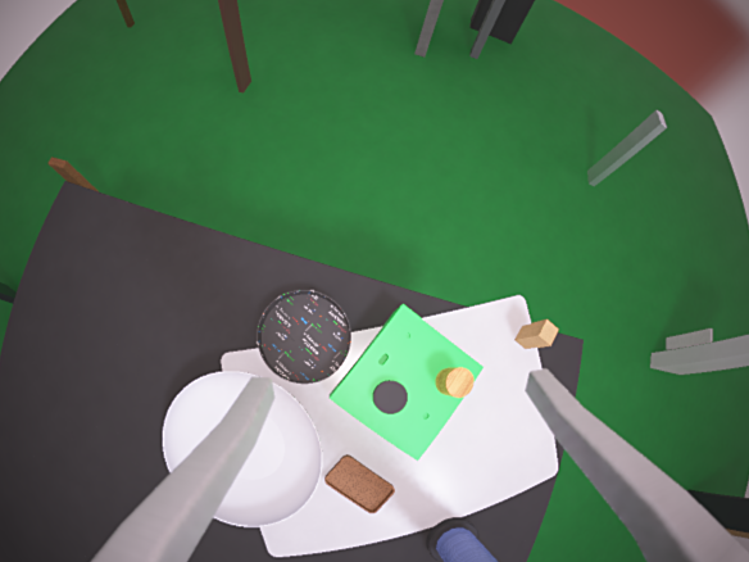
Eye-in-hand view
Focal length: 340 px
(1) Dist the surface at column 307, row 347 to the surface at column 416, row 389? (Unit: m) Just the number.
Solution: 0.177
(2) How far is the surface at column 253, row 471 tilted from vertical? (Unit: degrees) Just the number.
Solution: 90
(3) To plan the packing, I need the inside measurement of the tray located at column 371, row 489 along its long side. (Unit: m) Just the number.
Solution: 0.096
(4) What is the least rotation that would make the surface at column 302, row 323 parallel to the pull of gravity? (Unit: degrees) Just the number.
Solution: 90
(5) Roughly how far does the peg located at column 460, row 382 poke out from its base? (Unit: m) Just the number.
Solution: 0.046
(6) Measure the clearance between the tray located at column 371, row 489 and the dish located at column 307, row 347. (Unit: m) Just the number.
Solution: 0.125
